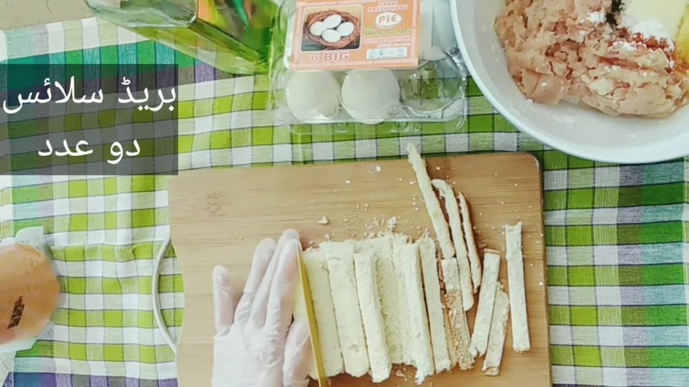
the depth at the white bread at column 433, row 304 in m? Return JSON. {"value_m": 0.90}
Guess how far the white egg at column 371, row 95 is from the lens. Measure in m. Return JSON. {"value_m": 0.86}
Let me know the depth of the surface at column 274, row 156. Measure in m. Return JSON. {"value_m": 0.95}
